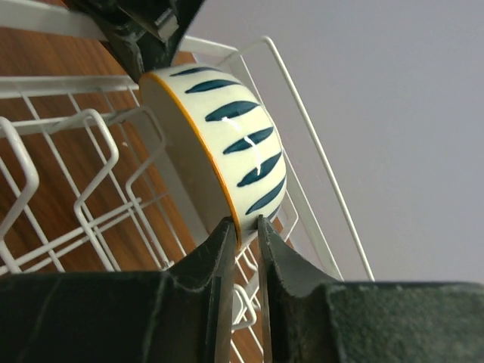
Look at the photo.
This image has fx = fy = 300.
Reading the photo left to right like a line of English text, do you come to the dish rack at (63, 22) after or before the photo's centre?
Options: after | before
before

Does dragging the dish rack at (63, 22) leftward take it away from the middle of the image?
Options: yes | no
yes

